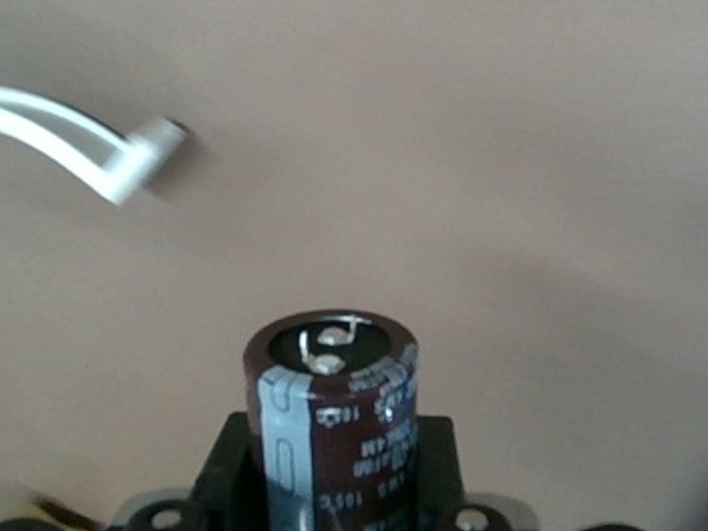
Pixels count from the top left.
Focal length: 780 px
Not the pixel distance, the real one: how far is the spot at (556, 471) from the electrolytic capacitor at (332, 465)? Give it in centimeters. Around 19 cm, point to point.
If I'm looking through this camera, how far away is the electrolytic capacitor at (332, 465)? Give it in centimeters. Around 13 cm.
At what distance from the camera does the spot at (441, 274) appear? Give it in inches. Approximately 11 in.
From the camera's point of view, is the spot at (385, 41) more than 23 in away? No.
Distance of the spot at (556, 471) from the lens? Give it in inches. Approximately 12 in.
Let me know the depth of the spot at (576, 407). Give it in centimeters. Looks like 28 cm.
